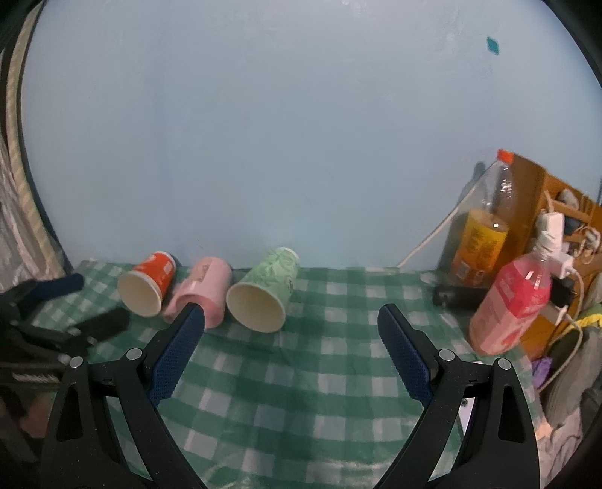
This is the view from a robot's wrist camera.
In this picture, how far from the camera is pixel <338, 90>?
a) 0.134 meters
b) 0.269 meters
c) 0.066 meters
b
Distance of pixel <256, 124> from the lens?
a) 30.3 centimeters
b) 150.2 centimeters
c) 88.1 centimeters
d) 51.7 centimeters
a
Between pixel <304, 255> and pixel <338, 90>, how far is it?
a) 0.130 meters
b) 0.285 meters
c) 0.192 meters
b
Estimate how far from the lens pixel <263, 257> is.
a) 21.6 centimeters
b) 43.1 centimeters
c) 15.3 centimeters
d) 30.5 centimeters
b
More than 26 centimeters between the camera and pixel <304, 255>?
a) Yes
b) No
a
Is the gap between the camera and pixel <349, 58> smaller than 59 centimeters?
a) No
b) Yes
b
